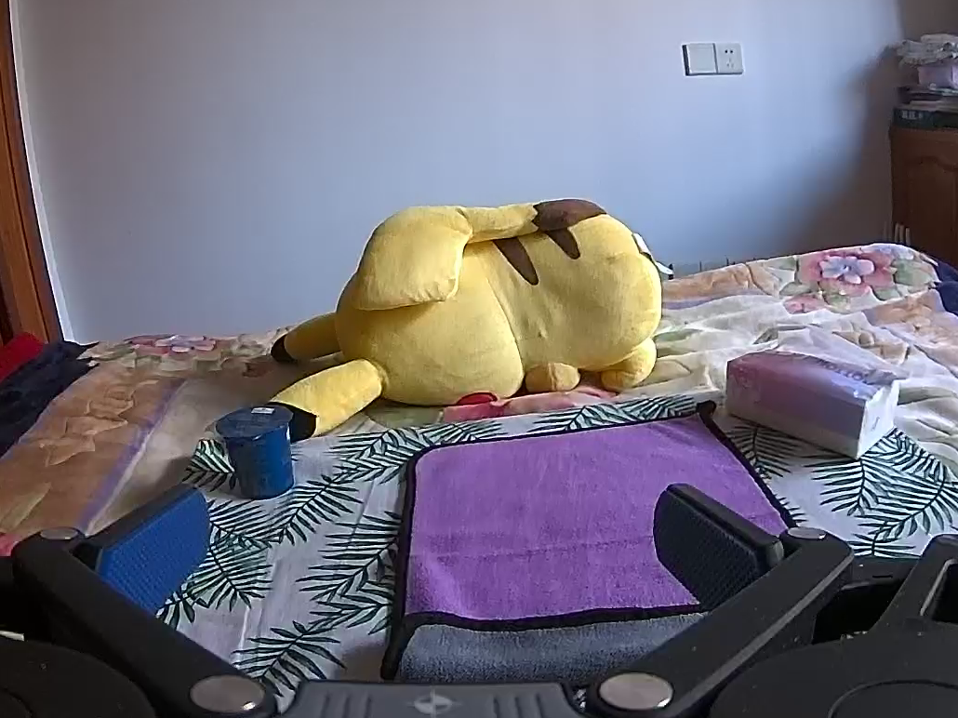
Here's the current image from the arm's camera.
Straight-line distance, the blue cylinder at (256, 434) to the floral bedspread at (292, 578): 14.5 centimeters.
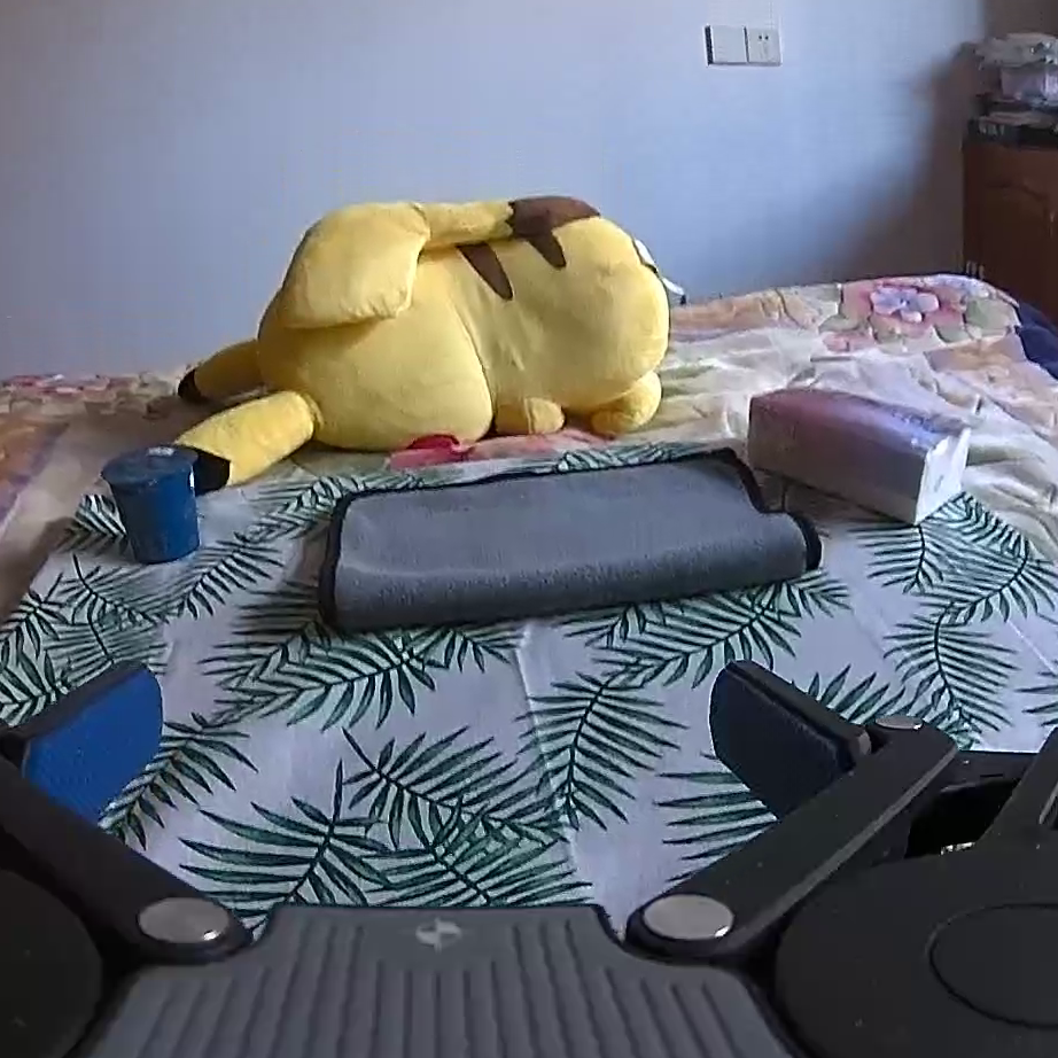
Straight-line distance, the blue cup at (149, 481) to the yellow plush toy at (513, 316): 37.7 centimeters.
